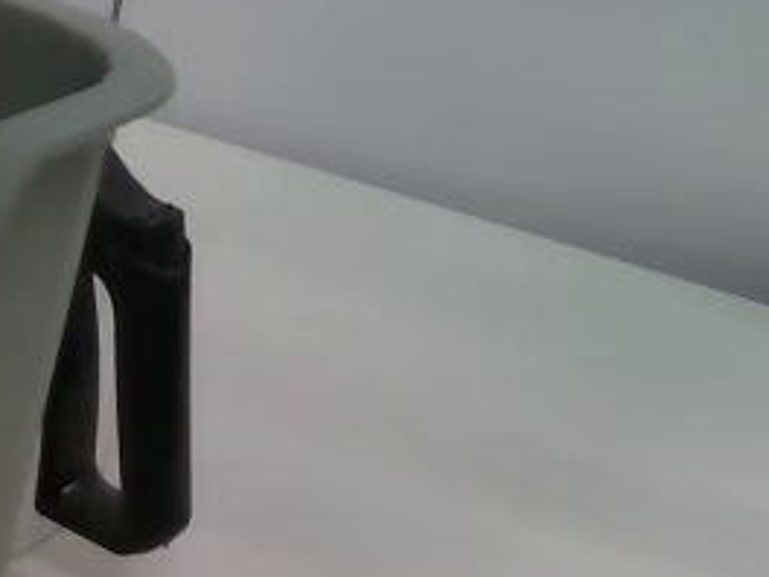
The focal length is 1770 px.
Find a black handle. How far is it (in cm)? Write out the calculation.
Position in the image: (132, 260)
Endpoints: (108, 550), (144, 191)
Span in pixels = √((144 - 108)² + (550 - 191)²) = 361 px
Physical span ≈ 9.5 cm
Depth = focal length × physical span / span in pixels = 1770 × 9.5 / 361 = 46.6 cm
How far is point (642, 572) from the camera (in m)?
0.560
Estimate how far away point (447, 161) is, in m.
0.877
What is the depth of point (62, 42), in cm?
28.9
